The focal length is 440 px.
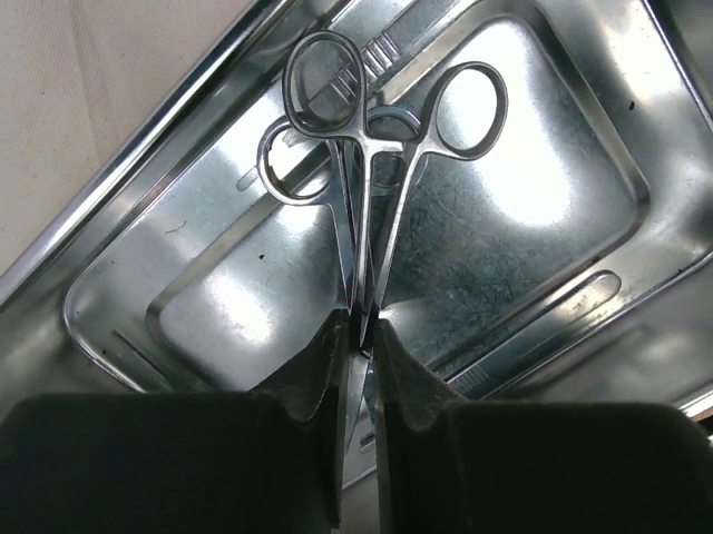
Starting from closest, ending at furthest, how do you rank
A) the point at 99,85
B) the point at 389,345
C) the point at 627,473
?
the point at 627,473 < the point at 389,345 < the point at 99,85

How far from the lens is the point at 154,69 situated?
13.0 cm

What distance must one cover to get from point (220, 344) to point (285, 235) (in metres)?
0.054

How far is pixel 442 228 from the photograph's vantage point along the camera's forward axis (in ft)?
0.494

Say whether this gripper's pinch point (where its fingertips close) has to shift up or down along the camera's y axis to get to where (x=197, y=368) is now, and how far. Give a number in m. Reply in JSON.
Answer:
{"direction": "down", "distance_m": 0.021}

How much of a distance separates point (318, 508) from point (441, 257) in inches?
4.04

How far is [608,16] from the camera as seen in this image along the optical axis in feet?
0.409

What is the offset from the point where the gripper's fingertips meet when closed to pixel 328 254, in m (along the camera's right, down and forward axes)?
(-0.012, -0.024, 0.005)

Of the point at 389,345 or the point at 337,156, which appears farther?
the point at 337,156

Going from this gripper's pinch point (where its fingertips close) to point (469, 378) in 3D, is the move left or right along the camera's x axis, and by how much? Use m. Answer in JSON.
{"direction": "right", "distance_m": 0.044}

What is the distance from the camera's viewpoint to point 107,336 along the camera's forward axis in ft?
0.552

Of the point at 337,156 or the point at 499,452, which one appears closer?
the point at 499,452

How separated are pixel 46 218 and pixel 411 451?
0.158 m

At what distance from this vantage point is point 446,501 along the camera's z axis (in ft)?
0.118

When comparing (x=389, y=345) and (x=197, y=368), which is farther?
(x=197, y=368)

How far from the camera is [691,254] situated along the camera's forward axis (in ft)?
0.504

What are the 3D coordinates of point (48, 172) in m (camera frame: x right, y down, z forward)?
(-0.105, -0.033, 0.143)

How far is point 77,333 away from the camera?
0.167m

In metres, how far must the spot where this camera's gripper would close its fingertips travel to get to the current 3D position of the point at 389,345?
0.038

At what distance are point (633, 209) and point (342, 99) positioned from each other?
105 mm

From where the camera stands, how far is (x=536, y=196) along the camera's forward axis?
0.146 metres

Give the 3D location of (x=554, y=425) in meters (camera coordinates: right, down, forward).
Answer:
(0.015, 0.012, 0.033)

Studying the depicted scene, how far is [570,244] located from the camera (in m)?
0.153

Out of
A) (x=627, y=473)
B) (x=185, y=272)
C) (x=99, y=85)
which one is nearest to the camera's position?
(x=627, y=473)

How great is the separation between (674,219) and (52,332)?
9.07 inches

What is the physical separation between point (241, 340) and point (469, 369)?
9.1 cm

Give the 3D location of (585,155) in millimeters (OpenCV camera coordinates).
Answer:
(72, -38, 140)
